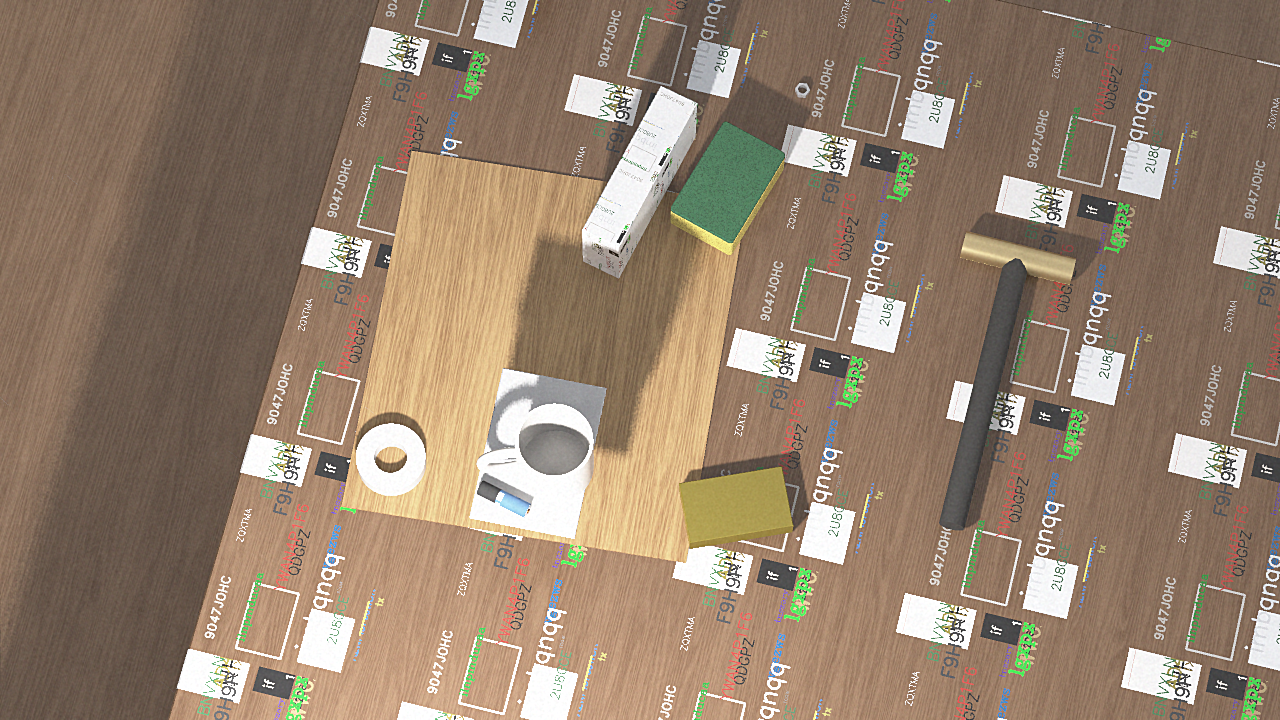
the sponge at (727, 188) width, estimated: 0.07 m
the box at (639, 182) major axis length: 0.19 m
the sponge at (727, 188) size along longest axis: 0.11 m
